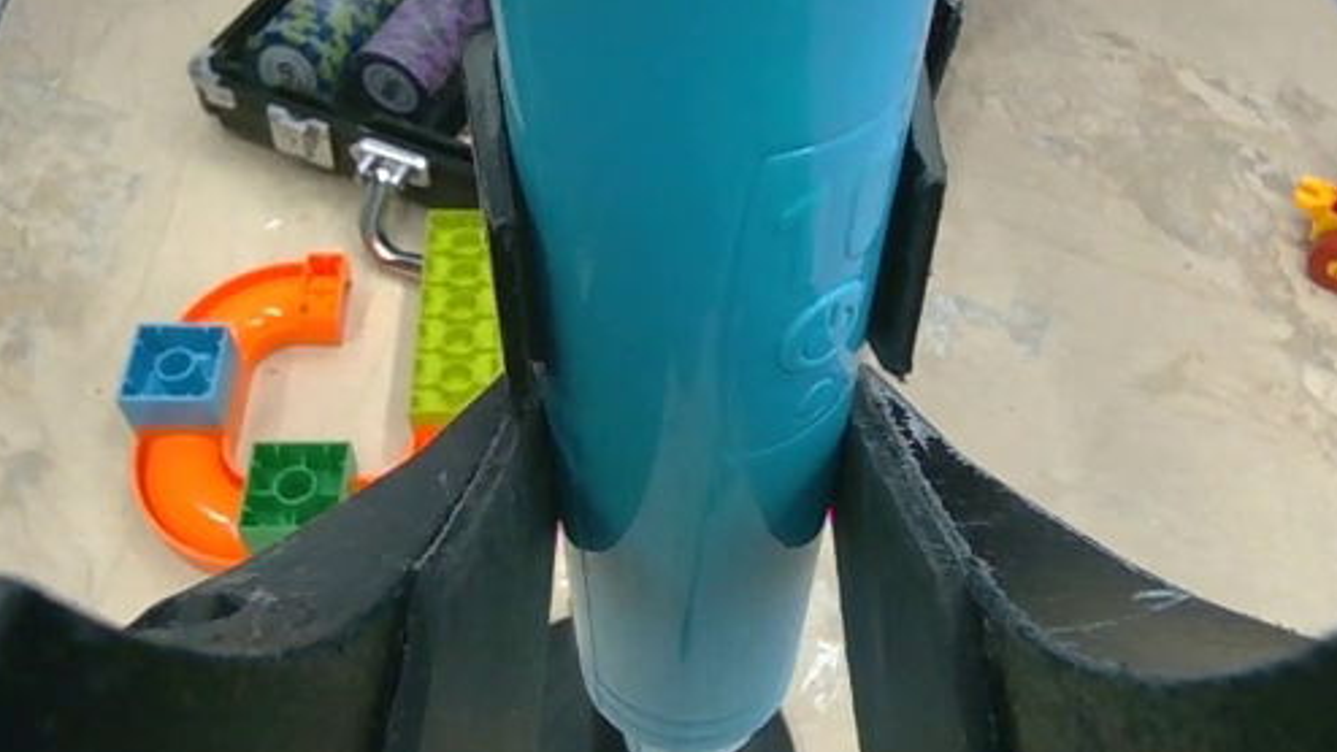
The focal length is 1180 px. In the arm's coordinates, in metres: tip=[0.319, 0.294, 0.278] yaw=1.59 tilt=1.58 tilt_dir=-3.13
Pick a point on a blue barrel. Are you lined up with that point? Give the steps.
Blue barrel: at (702, 258)
Going straight down, the gripper lands: below the image
Error right in the image ~ -0.004 m
Error up in the image ~ -0.021 m, after correcting for the viewing angle (in raw pixels, the point is above the landing spot)
Image right, in the arm's axes = (cos(yaw), sin(yaw)) = (cos(1.59), sin(1.59)) = (-0.019, 1.000)
Image up, in the arm's axes = (-sin(yaw), cos(yaw)) = (-1.000, -0.019)
Move = error right * image right + error up * image up = -0.004 * (-0.019, 1.000) + (-0.021) * (-1.000, -0.019) = (0.021, -0.004) m
New position = tip + move = (0.319, 0.294) + (0.021, -0.004) = (0.340, 0.290) m
Length of the move = sqrt(0.021**2 + (-0.004)**2) = 0.021 m
Lined up (within 0.02 m)? 0.021 >= 0.02, so no
